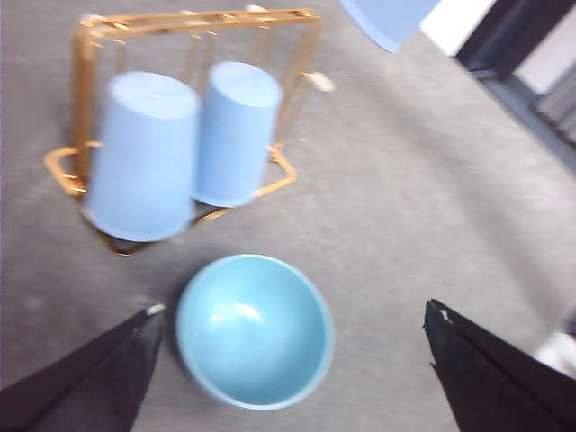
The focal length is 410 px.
Prompt: is the spot at pixel [229, 149] nearer to camera compared to the spot at pixel [405, 318]
Reply YES or NO.
Response: YES

Prompt: Give me the range from the camera to the bowl @ [254, 330]. A rough figure will do. Reply in plain English.
Response: Close to 35 cm.

Prompt: Quick one: the spot at pixel [530, 195] nearer the lens than the spot at pixel [203, 115]? Reply YES or NO.
Response: NO

Prompt: Depth to the spot at pixel [265, 374], please. A rough figure will do. Reply in plain English.
Response: Its depth is about 33 cm.

